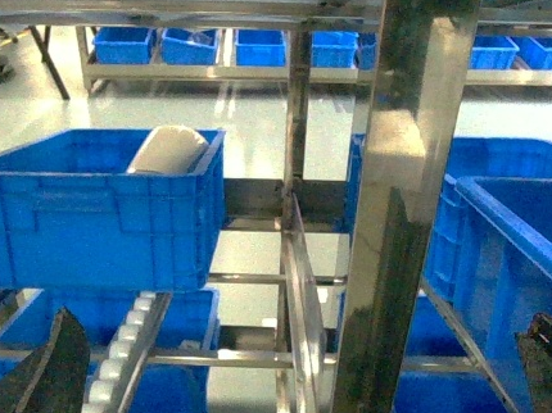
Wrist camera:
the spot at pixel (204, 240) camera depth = 71.5 centimeters.
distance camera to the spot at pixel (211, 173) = 76.2 centimeters.
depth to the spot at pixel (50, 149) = 93.1 centimeters.
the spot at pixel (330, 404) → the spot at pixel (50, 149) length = 78.3 centimeters.
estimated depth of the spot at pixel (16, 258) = 66.7 centimeters.
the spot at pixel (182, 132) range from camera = 94.4 centimeters.
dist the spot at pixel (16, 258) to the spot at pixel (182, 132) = 38.4 centimeters.
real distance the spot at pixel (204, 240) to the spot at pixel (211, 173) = 10.6 centimeters.
